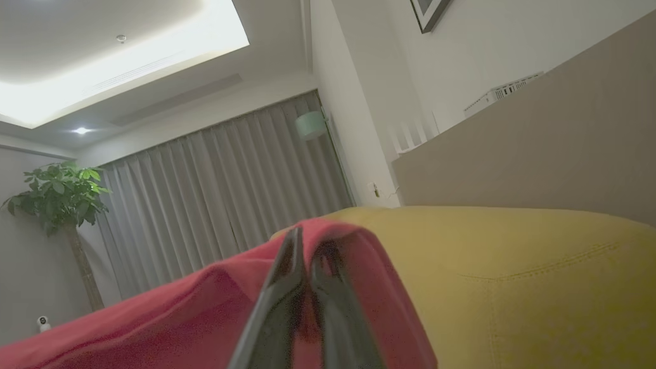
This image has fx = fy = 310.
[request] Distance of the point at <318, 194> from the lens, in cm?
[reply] Approx. 363.2 cm
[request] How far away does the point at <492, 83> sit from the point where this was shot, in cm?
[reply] Approx. 112.3 cm
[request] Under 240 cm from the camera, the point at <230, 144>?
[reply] No
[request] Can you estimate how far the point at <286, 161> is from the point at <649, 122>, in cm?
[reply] Approx. 337.8 cm
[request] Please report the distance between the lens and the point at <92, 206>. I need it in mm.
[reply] Approx. 2871 mm
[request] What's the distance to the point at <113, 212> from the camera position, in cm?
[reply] Approx. 357.2 cm
